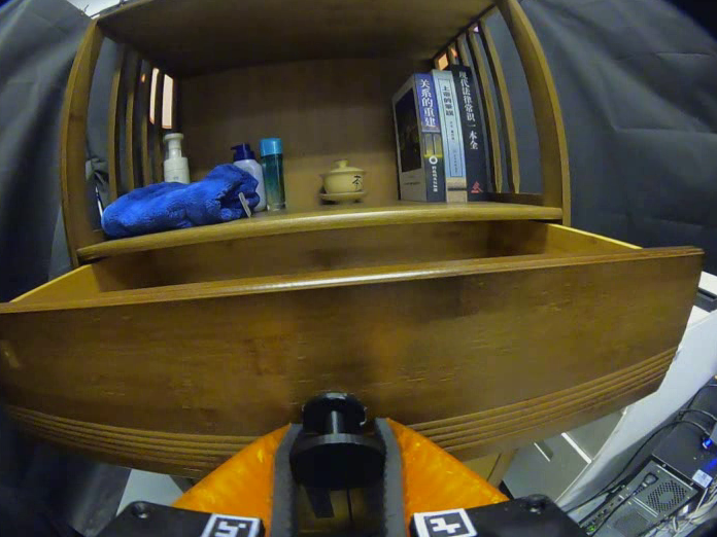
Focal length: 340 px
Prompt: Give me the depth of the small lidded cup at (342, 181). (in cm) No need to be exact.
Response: 58 cm.

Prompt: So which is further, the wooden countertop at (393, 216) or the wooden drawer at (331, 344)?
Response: The wooden countertop.

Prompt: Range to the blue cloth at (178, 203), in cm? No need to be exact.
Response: 33 cm.

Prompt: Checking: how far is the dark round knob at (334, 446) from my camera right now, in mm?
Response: 100 mm.

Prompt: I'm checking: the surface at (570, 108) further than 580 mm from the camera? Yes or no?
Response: Yes.

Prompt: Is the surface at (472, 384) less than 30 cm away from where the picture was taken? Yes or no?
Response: Yes.

